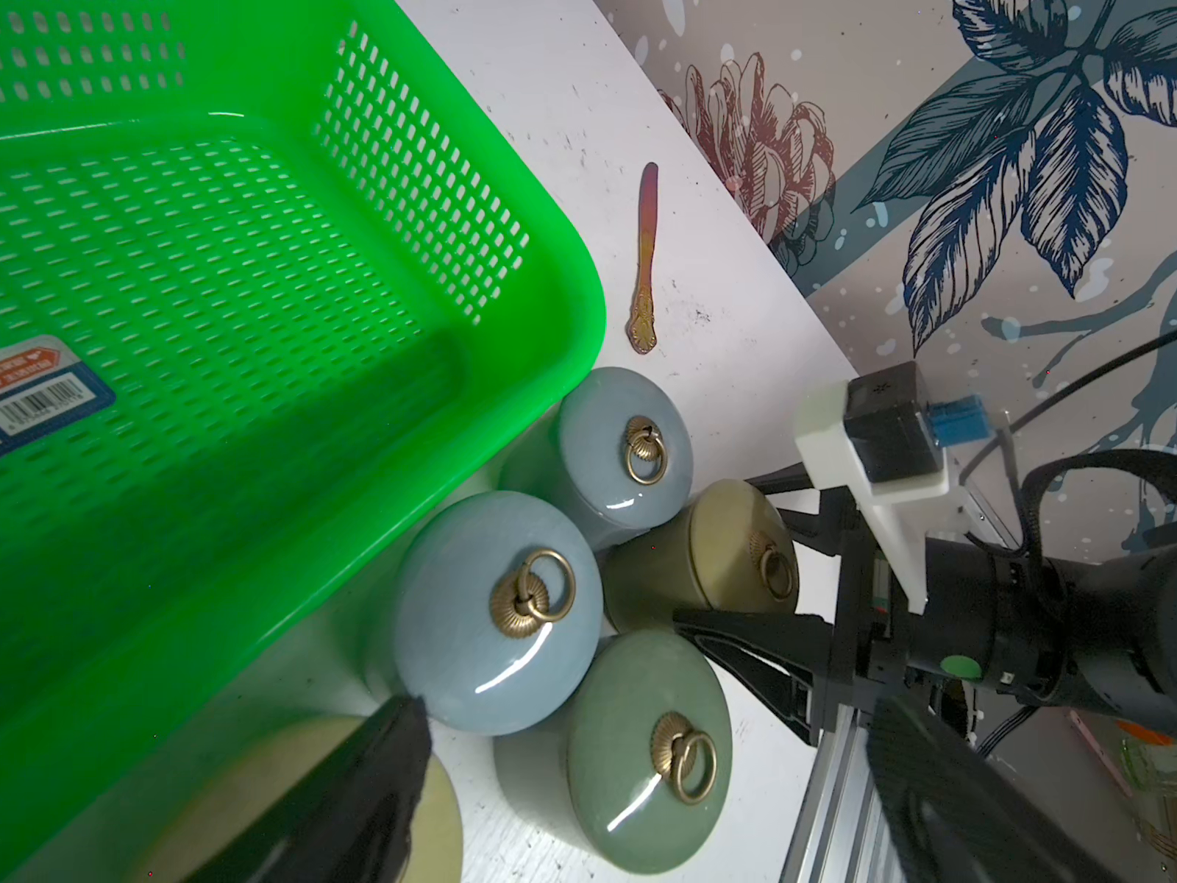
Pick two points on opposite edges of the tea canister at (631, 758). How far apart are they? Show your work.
Actual size ≈ 7.3 cm
Edges: (575, 694), (704, 841)
Apparent size = √((704 - 575)² + (841 - 694)²) = 196 px
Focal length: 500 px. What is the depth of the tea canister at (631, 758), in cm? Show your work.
Depth = focal length · actual size / apparent size = 500 · 7.3 / 196 = 18.6 cm
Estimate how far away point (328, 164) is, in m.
0.284
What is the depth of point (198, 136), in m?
0.258
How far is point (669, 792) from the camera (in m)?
0.186
